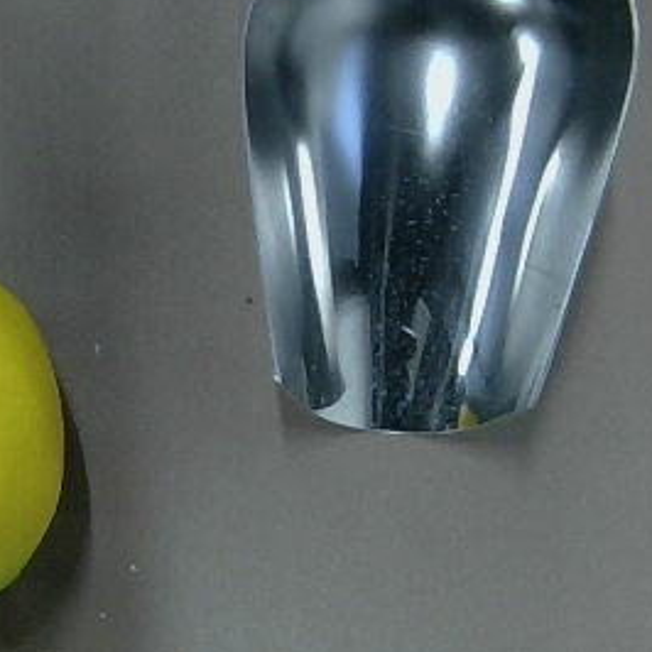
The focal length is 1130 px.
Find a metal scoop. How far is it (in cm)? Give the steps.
Pixel: (444, 25)
Endpoints: (246, 88), (628, 88)
Span in the image = 628 - 246 = 382 px
Actual span ≈ 9.5 cm
Depth = focal length × actual span / span in the image = 1130 × 9.5 / 382 = 28.1 cm
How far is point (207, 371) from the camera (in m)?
0.328
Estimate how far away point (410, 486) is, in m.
0.322
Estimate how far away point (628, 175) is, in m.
0.318
